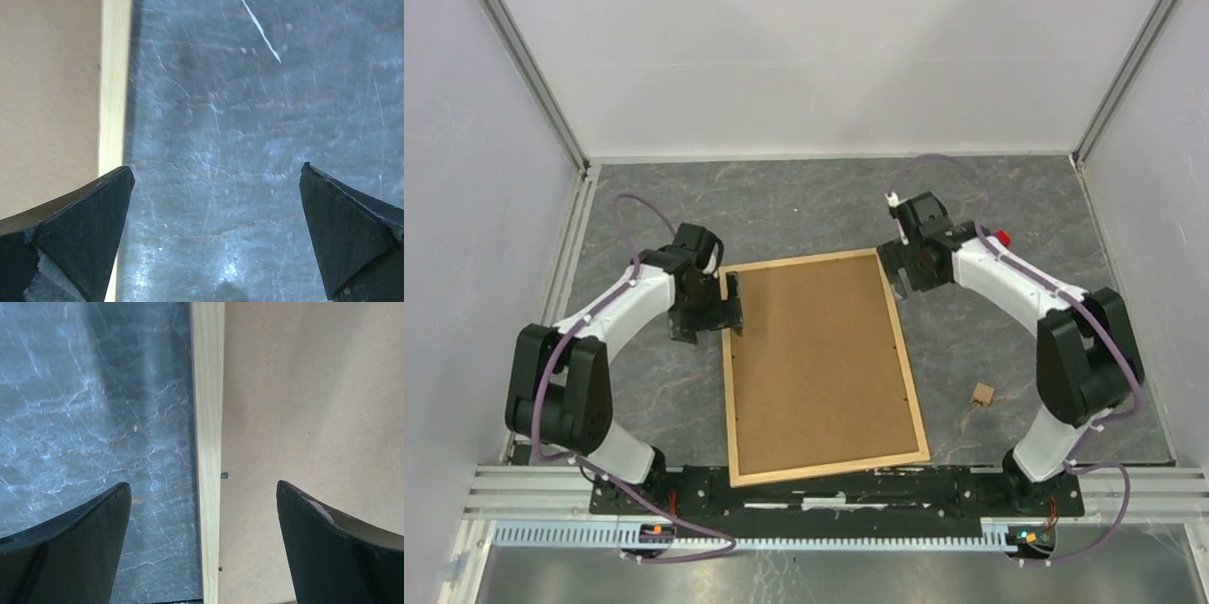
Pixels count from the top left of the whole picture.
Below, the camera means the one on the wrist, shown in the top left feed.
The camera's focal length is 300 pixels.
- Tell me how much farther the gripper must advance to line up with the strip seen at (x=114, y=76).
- ~2.7 inches
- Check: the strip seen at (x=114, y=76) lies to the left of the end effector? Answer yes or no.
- yes
